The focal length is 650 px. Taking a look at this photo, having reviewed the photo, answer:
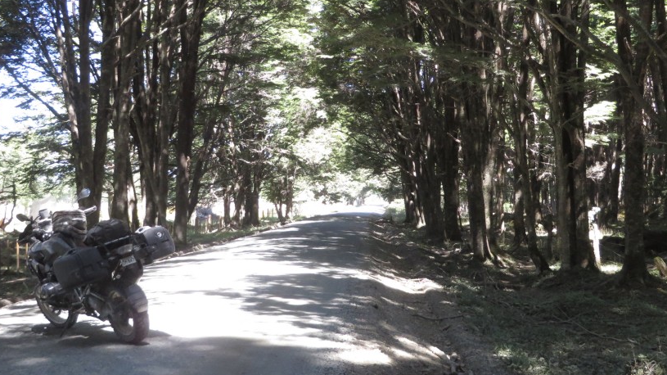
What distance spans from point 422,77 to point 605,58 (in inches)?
599

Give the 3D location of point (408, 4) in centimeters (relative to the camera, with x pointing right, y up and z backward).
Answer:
(235, 571, -2018)

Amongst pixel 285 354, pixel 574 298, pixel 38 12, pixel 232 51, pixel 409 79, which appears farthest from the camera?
pixel 232 51

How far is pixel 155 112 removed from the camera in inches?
955

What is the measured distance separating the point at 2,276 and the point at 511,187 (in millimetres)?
40378

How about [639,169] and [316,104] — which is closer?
[639,169]

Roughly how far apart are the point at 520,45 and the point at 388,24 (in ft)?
14.0

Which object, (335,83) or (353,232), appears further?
(353,232)

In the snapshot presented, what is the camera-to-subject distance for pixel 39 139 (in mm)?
28117

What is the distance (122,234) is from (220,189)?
38.2 m

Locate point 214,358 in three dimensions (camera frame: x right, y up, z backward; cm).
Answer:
(-120, -172, -656)

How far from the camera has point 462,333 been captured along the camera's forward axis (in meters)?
10.0

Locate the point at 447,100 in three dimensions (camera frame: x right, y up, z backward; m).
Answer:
(4.19, 3.21, -23.92)

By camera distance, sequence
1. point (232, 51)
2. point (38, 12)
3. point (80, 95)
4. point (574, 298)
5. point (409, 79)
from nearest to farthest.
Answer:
point (574, 298) < point (80, 95) < point (38, 12) < point (409, 79) < point (232, 51)

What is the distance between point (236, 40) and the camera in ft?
85.3

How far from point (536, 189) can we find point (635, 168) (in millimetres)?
11611

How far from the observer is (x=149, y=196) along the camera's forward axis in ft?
78.5

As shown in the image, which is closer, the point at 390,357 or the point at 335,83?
the point at 390,357

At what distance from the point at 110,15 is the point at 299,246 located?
8.93 metres

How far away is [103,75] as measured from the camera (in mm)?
16674

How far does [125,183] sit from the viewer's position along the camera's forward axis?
18685 mm

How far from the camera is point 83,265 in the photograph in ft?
22.5

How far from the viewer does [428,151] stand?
84.7 feet
